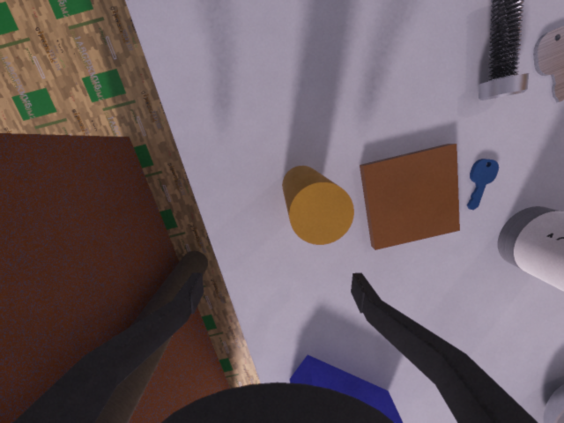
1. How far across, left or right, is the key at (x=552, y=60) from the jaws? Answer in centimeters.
About 19.0cm to the right.
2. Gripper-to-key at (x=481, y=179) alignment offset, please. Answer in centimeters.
The offset is 15.8cm to the right and 5.3cm up.
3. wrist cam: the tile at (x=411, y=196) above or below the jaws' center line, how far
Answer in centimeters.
Move 4.1cm up.
